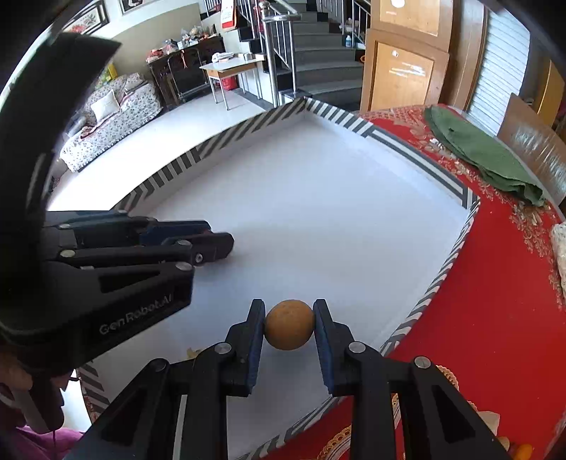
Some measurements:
the brown fruit @ (289, 323) width, estimated (m): 0.024
the brown fruit @ (289, 323) camera range (m): 0.100
